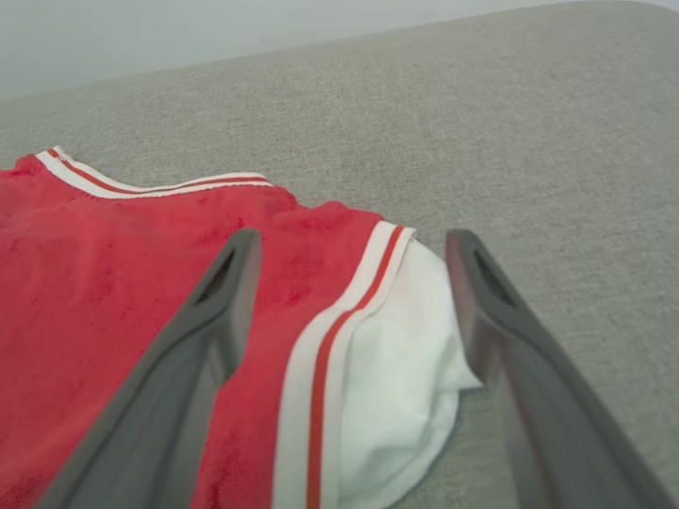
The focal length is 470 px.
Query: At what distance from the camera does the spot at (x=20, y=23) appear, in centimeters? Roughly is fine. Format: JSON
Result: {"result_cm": 49}
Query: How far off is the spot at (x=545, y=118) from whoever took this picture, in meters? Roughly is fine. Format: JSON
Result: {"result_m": 0.26}
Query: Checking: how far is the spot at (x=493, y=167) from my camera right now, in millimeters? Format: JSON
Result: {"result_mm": 234}
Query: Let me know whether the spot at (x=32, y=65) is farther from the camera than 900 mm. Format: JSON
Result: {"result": false}
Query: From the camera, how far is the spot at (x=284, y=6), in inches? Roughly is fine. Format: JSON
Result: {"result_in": 20}
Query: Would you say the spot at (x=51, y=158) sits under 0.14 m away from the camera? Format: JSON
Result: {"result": false}
